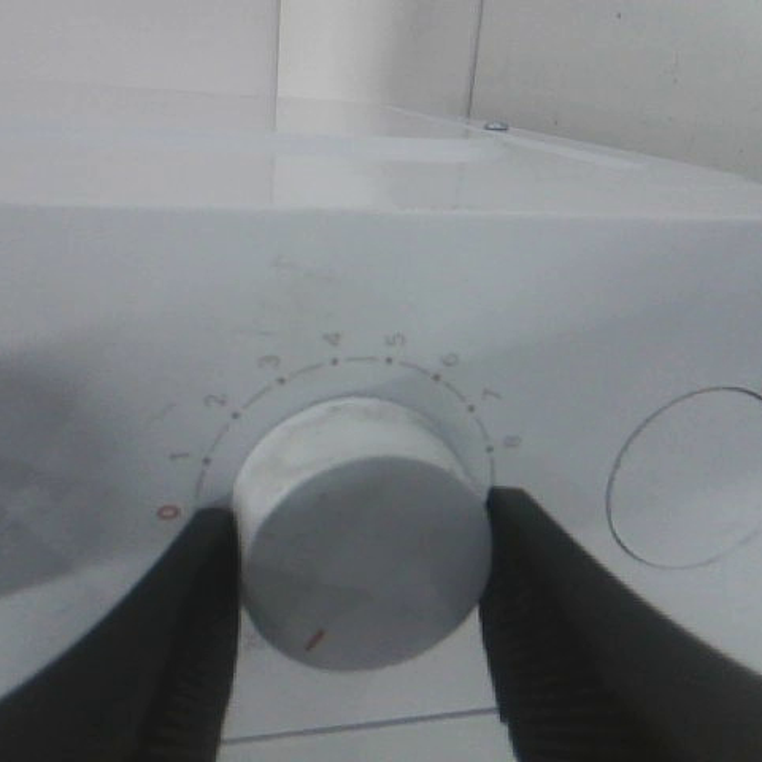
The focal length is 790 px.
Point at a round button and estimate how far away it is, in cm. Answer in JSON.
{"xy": [699, 475], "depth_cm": 13.9}
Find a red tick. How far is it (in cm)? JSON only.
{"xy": [319, 638], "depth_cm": 11.2}
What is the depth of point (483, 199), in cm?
12.4
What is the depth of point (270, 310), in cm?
11.2
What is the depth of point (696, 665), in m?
0.075
